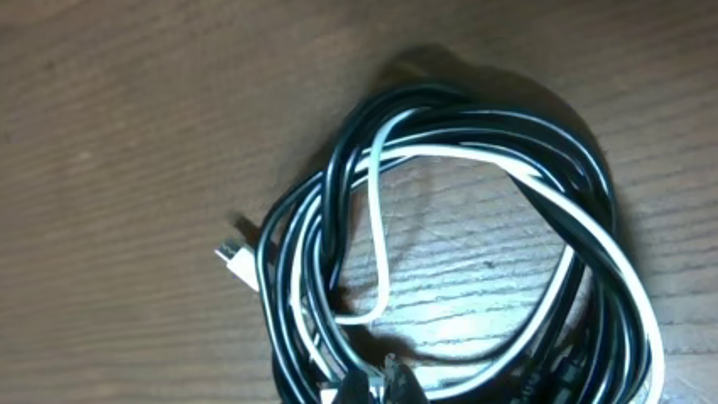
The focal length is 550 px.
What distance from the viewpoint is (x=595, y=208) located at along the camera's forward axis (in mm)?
158

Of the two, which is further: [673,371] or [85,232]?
[85,232]

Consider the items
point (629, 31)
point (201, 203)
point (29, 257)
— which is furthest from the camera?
point (29, 257)

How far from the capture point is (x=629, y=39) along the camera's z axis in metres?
0.154

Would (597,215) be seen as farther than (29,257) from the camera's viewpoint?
No

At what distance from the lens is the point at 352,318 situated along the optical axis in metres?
0.191

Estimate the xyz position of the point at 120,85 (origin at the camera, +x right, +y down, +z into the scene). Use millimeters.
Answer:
(-87, -43, 203)

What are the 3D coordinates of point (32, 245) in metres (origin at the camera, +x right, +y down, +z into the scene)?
(-0.138, 0.019, 0.231)

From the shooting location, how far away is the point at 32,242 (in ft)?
0.755

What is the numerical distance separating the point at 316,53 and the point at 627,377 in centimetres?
13.9

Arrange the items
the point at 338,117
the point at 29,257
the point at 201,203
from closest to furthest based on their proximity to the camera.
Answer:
1. the point at 338,117
2. the point at 201,203
3. the point at 29,257

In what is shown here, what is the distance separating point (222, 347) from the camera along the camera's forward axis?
21.3 centimetres

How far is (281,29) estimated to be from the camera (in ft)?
0.596

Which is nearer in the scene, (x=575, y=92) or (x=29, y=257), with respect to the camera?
(x=575, y=92)

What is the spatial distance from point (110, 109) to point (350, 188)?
10.1 cm

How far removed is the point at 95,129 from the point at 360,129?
0.354 ft

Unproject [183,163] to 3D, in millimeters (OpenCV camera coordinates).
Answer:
(-64, -14, 202)

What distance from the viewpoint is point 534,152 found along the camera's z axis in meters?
0.160

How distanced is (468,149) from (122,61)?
0.129m

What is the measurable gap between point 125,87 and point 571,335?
177mm

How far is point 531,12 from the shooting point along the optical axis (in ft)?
0.524

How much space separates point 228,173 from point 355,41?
65mm

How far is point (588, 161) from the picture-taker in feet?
0.520
